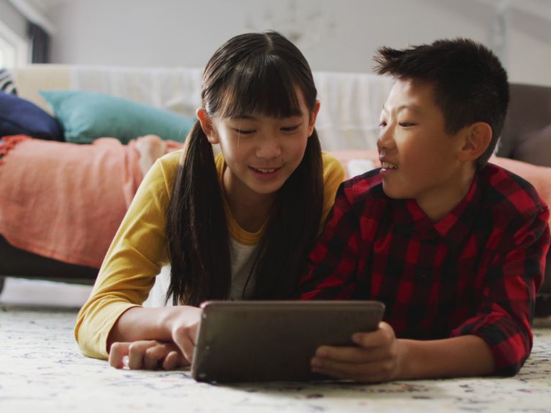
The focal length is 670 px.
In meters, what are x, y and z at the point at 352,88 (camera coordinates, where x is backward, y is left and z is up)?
(-2.48, -0.29, 0.44)

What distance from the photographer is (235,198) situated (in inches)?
44.4

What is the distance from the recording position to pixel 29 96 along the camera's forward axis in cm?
234

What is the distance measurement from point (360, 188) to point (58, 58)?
5341 mm

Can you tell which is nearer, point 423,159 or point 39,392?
point 39,392

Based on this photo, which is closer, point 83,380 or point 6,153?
point 83,380

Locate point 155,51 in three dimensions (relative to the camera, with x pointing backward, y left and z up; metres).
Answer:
(-5.82, 1.03, 1.34)

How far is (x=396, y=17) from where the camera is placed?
19.2 ft

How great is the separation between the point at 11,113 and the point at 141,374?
1.34 meters

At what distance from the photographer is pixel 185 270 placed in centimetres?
105

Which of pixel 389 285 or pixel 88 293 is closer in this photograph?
pixel 389 285

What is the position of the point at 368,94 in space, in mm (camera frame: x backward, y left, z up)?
(-2461, -346, 417)

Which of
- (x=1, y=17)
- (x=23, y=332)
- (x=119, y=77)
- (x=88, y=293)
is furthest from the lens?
(x=1, y=17)

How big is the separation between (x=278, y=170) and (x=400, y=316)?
0.96 ft

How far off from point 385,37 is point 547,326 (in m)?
4.47

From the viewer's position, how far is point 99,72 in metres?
2.46

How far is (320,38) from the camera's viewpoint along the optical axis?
581 cm

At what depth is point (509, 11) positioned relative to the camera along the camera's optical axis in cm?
534

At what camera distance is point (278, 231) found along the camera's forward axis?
3.57 ft

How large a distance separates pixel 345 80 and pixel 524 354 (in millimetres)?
1791

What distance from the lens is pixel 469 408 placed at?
0.63 metres

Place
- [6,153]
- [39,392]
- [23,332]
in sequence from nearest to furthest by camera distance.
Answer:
[39,392] → [23,332] → [6,153]

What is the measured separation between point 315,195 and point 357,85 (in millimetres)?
1487
